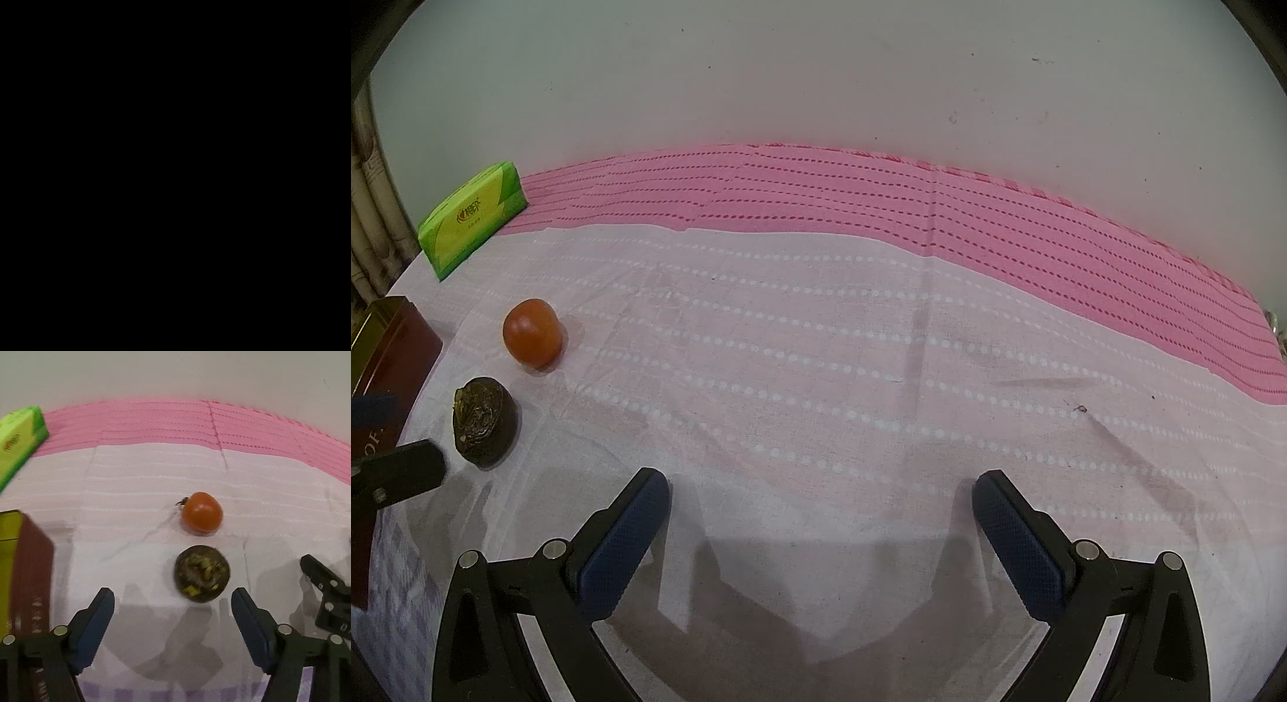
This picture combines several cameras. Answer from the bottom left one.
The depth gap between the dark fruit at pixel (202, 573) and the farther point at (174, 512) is 2.0 in.
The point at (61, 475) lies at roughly 7.8 in from the camera.
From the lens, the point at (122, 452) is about 8.6 in away.
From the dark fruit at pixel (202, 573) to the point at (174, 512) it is 2.7 in.
